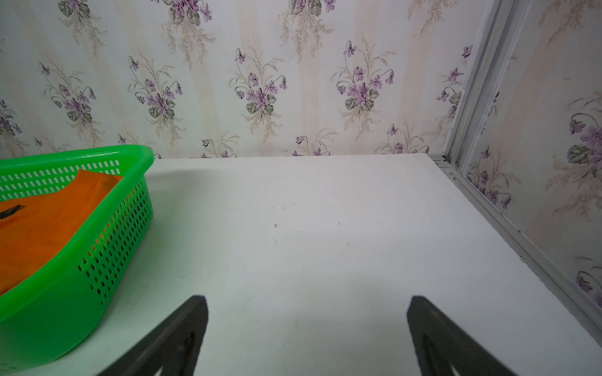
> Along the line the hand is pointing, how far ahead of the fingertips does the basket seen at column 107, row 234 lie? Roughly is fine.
Estimated 4 inches.
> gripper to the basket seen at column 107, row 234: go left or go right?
Should be left.
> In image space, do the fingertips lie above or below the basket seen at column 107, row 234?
The fingertips appear below the basket seen at column 107, row 234 in the shot.
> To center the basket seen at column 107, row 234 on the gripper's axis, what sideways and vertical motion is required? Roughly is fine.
Move 8 inches left and 2 inches down.
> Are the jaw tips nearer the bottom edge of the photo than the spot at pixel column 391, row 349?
No.
